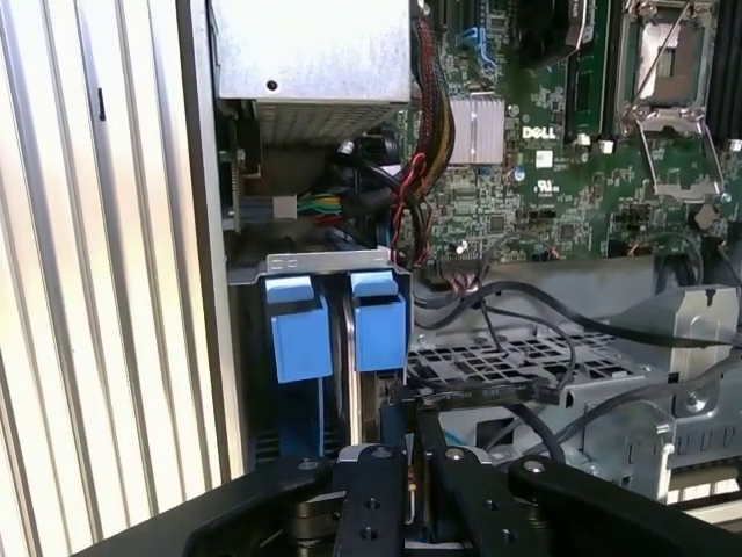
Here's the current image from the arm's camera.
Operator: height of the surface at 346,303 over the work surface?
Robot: Its height is 15.8 centimeters.
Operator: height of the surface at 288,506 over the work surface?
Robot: It's 24.6 centimeters up.
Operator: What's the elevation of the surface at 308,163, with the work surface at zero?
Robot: It's 3.1 centimeters up.
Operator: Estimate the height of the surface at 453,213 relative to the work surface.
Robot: Its height is 4.3 centimeters.
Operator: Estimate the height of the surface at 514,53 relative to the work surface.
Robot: It's 5.0 centimeters up.
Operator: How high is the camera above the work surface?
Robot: It's 33.1 centimeters up.
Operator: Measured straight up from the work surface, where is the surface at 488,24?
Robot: It's 5.0 centimeters up.
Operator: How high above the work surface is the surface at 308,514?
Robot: It's 24.7 centimeters up.
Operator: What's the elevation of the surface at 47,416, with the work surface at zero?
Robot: It's 0.0 centimeters up.
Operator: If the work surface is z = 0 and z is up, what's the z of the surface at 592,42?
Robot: Its height is 7.3 centimeters.
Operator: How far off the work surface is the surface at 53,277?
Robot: Its height is 0.0 centimeters.
